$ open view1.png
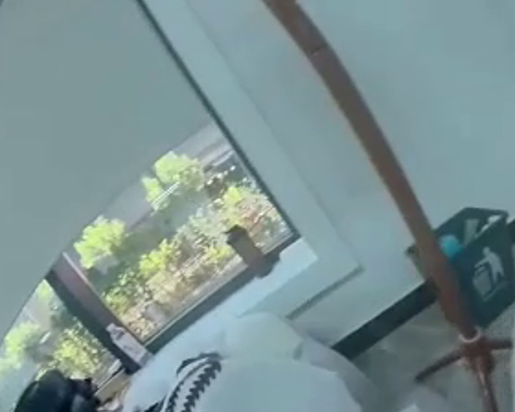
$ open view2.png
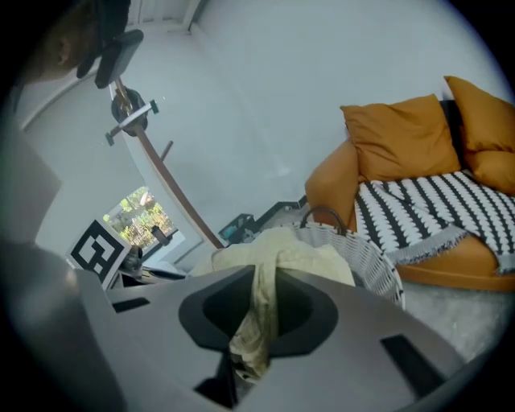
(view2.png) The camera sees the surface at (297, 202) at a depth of 112.4 cm.
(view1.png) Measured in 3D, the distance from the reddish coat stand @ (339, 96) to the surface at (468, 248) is 46.7 cm.
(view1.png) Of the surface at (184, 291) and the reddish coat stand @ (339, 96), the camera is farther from the surface at (184, 291).
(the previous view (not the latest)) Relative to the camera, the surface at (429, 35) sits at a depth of 71.7 cm.
